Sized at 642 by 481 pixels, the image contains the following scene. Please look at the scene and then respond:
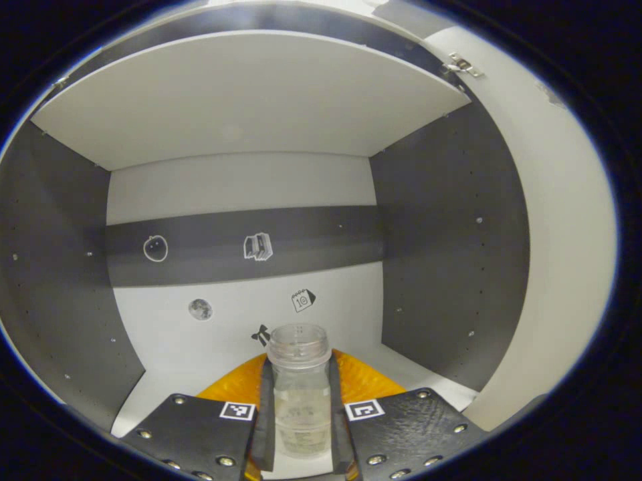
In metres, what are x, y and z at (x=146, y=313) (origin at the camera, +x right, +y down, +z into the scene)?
(-0.291, 0.142, 0.252)

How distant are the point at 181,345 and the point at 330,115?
47.2cm

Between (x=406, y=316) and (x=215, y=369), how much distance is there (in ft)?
1.198

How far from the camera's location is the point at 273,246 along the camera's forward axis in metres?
0.332

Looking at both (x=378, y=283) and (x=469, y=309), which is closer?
(x=469, y=309)

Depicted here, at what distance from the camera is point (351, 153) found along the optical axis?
375 millimetres

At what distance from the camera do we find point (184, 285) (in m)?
0.281

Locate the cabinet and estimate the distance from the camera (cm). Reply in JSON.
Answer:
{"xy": [244, 180], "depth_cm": 31.9}

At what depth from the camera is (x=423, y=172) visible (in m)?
0.277

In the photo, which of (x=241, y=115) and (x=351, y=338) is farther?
(x=351, y=338)

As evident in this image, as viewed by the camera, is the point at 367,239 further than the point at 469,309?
Yes

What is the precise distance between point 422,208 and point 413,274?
122 mm

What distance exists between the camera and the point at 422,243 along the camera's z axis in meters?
0.302

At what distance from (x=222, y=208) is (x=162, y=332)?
269mm

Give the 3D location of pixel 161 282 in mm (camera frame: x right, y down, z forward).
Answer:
(-253, 76, 266)

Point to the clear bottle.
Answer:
(299, 394)

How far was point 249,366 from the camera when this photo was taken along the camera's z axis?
11.0 centimetres

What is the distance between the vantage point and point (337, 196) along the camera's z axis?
1.224 ft

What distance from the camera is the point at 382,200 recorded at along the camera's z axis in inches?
15.11
